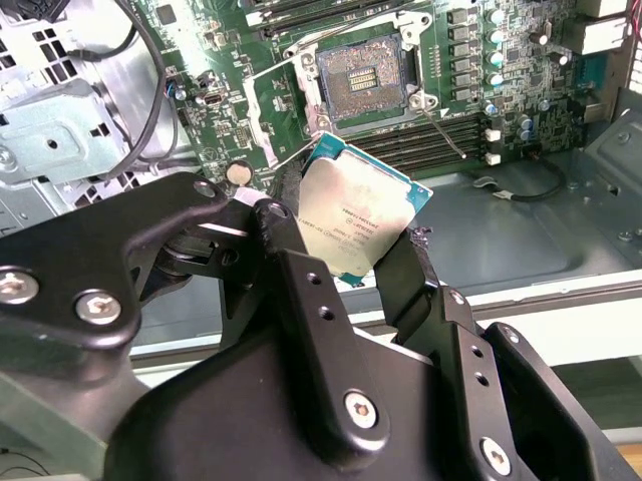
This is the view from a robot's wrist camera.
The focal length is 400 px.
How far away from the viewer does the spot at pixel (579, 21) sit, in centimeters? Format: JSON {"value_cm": 24.9}
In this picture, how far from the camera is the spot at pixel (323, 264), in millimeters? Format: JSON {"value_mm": 93}
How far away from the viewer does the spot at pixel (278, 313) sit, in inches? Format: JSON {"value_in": 3.3}
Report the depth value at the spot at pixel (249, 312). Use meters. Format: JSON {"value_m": 0.097}
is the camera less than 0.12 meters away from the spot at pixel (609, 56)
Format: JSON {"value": false}
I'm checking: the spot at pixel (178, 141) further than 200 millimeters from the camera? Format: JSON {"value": true}
